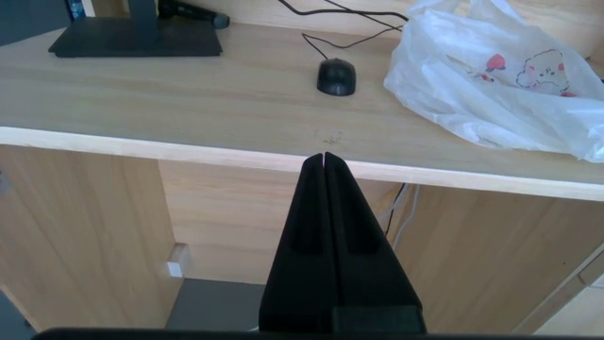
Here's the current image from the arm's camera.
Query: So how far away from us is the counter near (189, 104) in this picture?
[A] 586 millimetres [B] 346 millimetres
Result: B
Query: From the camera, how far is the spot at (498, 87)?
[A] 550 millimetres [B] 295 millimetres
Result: B
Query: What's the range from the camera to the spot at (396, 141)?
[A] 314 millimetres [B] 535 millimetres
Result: A
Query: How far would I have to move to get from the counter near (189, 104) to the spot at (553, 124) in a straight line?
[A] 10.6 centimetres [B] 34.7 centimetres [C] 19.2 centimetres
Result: B
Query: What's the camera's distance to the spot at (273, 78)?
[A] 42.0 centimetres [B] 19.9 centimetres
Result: A
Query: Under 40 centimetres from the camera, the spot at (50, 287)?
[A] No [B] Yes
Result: A
